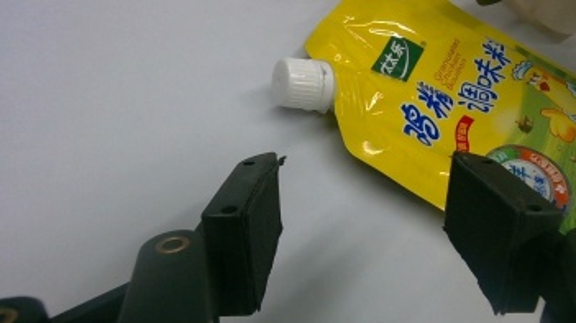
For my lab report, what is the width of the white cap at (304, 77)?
25 mm
